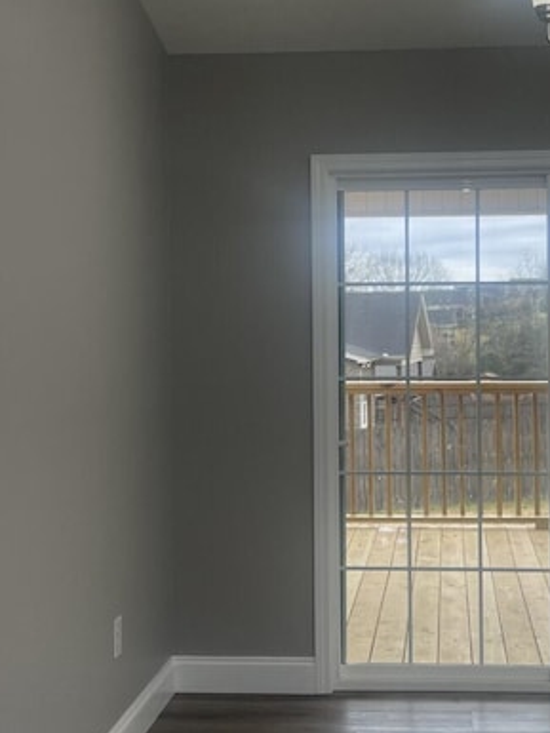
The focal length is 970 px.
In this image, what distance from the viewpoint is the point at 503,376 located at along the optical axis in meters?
3.84

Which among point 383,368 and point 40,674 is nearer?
point 40,674

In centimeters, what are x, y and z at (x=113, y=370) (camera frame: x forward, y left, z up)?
(327, 53, -1)

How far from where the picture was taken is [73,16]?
2910 millimetres

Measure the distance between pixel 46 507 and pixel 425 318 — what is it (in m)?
1.78

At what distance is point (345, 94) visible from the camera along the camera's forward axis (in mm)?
3804

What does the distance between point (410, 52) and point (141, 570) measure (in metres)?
2.22

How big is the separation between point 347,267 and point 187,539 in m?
1.27

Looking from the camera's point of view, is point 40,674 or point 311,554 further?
point 311,554

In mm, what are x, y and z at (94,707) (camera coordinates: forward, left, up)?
(3109, 548, -1045)

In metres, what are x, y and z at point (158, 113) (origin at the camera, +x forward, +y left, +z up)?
(3.81, 0.45, 1.00)

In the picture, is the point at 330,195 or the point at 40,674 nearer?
the point at 40,674

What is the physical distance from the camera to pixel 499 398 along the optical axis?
385 cm

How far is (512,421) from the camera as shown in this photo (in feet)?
12.6

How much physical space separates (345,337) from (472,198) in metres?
0.76

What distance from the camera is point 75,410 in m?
2.93

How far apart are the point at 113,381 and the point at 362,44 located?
1.65 metres

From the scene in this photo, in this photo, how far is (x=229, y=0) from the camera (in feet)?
11.6

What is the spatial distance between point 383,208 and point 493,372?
800mm

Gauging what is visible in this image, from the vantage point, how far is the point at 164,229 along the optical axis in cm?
387

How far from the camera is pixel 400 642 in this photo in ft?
12.8
